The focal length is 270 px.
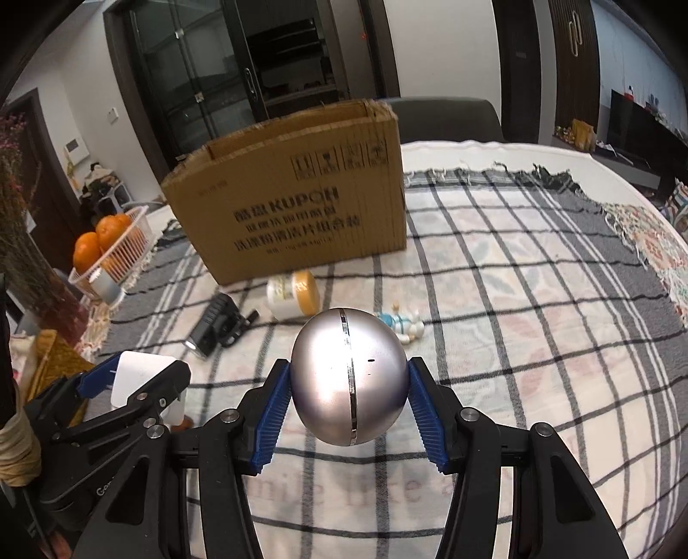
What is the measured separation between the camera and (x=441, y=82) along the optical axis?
968 millimetres

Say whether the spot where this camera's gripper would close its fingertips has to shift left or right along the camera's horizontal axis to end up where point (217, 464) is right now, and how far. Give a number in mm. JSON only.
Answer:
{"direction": "left", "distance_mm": 36}

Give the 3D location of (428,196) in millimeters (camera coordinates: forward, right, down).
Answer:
(364, 121, -149)

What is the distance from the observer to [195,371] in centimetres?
23.1

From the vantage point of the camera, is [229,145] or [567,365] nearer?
[567,365]

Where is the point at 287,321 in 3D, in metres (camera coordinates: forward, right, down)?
(0.254, -0.059, 0.025)

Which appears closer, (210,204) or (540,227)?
(210,204)

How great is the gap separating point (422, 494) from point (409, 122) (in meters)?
0.722

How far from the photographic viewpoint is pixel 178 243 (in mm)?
428

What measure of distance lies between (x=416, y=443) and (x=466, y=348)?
0.288 ft

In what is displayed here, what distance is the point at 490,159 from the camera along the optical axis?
44.5 cm

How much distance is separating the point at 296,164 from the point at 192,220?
12.1 centimetres

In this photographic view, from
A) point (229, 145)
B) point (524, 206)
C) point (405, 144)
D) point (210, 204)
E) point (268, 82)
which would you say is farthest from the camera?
point (268, 82)

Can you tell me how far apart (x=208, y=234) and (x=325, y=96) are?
3.183 meters

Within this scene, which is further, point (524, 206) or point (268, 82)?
point (268, 82)

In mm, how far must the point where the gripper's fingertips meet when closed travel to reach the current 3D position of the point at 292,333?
126

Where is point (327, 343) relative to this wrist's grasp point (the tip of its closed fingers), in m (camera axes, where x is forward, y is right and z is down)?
(-0.022, -0.009, -0.017)

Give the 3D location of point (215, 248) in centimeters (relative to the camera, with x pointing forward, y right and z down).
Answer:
(25.9, -14.4, -5.1)

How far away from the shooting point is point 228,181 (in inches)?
7.97

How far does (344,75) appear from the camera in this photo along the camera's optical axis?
113.8cm

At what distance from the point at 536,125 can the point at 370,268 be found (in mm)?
3088

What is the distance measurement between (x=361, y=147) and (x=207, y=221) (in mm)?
163

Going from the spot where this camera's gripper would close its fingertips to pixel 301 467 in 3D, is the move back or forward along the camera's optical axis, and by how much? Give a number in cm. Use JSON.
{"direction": "forward", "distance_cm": 3.2}

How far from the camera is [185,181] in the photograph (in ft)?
0.637

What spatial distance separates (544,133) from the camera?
69.16 inches

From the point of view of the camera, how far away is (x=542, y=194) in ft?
1.097

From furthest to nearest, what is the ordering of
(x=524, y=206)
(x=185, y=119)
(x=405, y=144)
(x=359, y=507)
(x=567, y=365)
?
(x=185, y=119) → (x=405, y=144) → (x=524, y=206) → (x=567, y=365) → (x=359, y=507)
